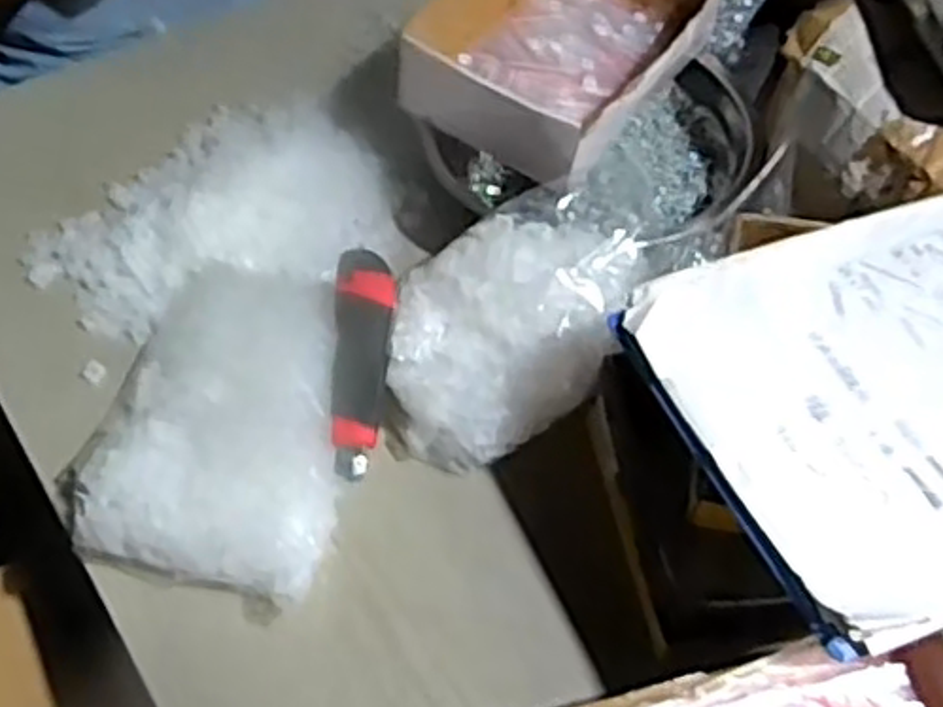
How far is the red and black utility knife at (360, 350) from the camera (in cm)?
69.0
